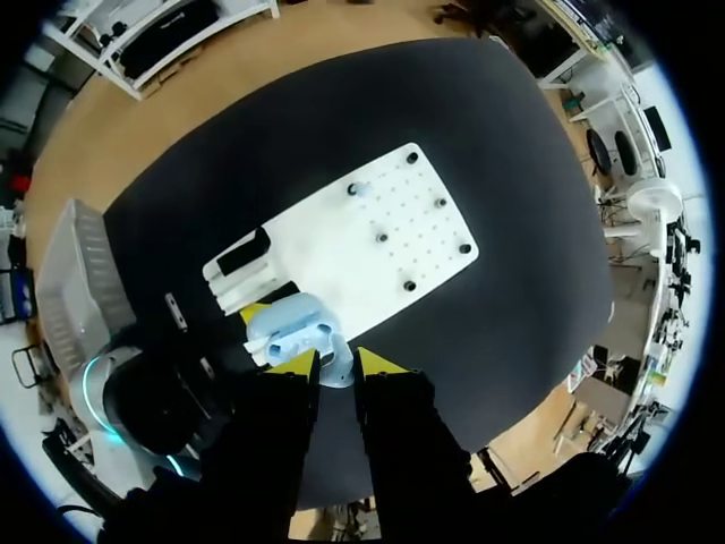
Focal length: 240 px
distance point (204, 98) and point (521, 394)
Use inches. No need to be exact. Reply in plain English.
Point (521, 394) lies at a distance from point (204, 98) of about 70 inches.
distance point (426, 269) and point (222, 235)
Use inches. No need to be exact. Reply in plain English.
Point (222, 235) lies at a distance from point (426, 269) of about 9 inches.
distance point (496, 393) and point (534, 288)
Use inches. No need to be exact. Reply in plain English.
Point (534, 288) lies at a distance from point (496, 393) of about 7 inches.
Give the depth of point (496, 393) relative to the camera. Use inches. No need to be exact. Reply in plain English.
Measured from the camera, point (496, 393) is 11 inches away.
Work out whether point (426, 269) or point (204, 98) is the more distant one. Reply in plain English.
Between point (426, 269) and point (204, 98), the more distant from the lens is point (204, 98).
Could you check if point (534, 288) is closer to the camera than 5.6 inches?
No.
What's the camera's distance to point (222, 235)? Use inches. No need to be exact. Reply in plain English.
The z-distance from the camera to point (222, 235) is 10 inches.
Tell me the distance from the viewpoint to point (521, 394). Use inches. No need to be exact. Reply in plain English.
Along the camera's viewing axis, point (521, 394) is 11 inches out.
